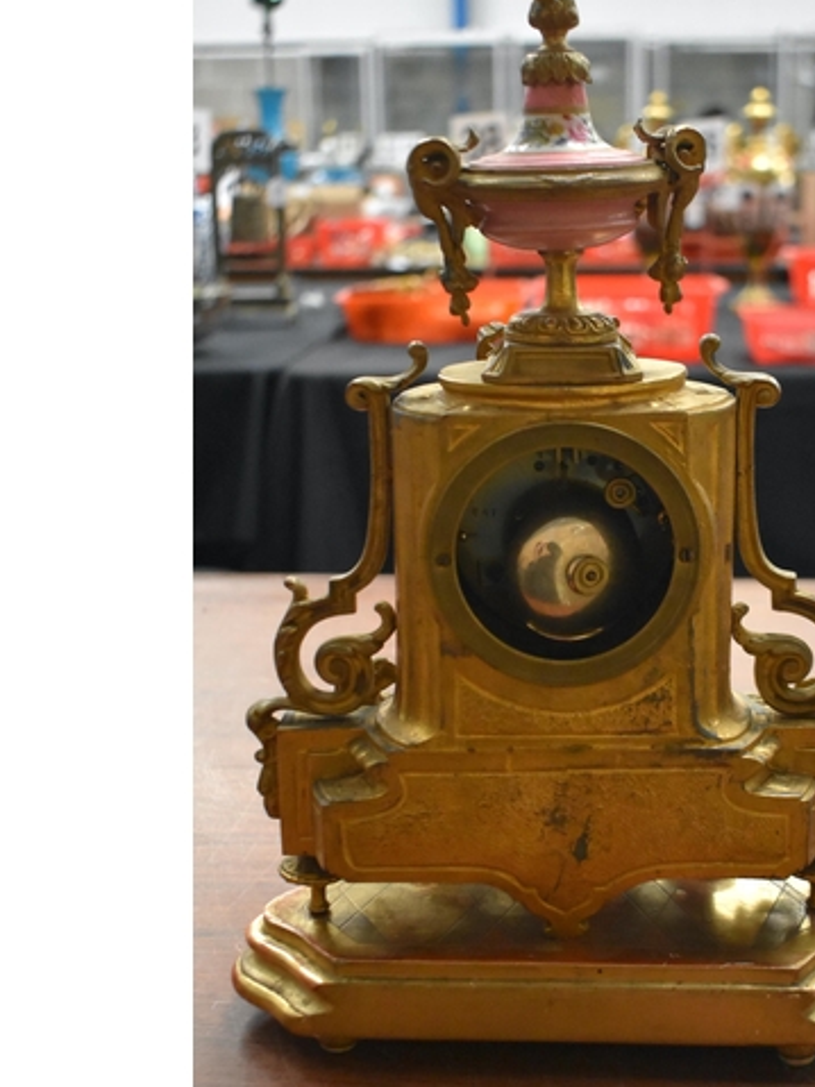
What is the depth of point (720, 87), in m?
5.309
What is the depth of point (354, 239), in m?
4.156
